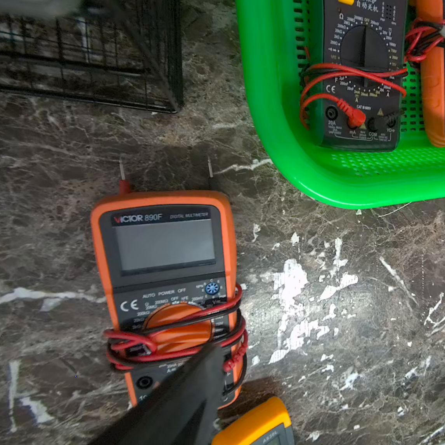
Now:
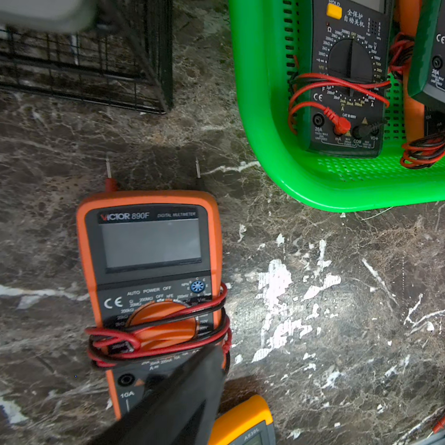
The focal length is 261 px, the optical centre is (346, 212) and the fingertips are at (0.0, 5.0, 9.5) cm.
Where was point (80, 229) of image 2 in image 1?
[95, 232]
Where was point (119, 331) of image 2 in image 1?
[135, 334]
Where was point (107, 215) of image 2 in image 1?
[121, 217]
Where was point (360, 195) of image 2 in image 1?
[376, 191]
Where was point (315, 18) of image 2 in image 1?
[326, 4]
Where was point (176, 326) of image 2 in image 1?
[192, 329]
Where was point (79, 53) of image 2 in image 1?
[90, 54]
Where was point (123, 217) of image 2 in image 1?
[136, 219]
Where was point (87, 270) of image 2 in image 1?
[103, 273]
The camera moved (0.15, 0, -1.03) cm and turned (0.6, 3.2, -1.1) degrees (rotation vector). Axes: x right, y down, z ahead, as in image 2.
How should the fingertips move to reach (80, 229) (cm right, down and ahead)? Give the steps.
Match in image 1: (95, 232)
Lens distortion: small
Corrected for the turn = (95, 232) rotated by (-0.6, -3.2, 1.1) degrees = (65, 231)
Shift in x = 65 - 80 = -15 px
Pixels from centre = 65 - 346 = -281 px
Depth = (focal length * move right - pixels from centre * move ahead) / shift = (261 * 0.15 - (-281) * (-1.03)) / (-15) = (39.15 - 289.43) / (-15) = -250.28 / (-15) = 16.7 cm
Right of the camera = (x - centre x) * depth / focal length = (80 - 346) * 16.7 / 261 = -17.0 cm
Down from the camera = (y - centre y) * depth / focal length = (229 - 212) * 16.7 / 261 = 1.1 cm
From the fingertips = (right, down, depth) - fingertips = (-17.0, 1.1, 16.7) - (0.0, 5.0, 9.5) = (-17.0, -3.9, 7.2) cm
Between the fingers? no
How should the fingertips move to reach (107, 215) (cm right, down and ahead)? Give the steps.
Match in image 1: (121, 217)
Lens distortion: small
Corrected for the turn = (121, 217) rotated by (-0.6, -3.2, 1.1) degrees = (94, 215)
Shift in x = 94 - 107 = -13 px
Pixels from centre = 94 - 346 = -252 px
Depth = (focal length * move right - pixels from centre * move ahead) / shift = (261 * 0.15 - (-252) * (-1.03)) / (-13) = (39.15 - 259.56) / (-13) = -220.41 / (-13) = 17.0 cm
Right of the camera = (x - centre x) * depth / focal length = (107 - 346) * 17.0 / 261 = -15.6 cm
Down from the camera = (y - centre y) * depth / focal length = (215 - 212) * 17.0 / 261 = 0.2 cm
From the fingertips = (right, down, depth) - fingertips = (-15.6, 0.2, 17.0) - (0.0, 5.0, 9.5) = (-15.6, -4.8, 7.5) cm
Between the fingers? no
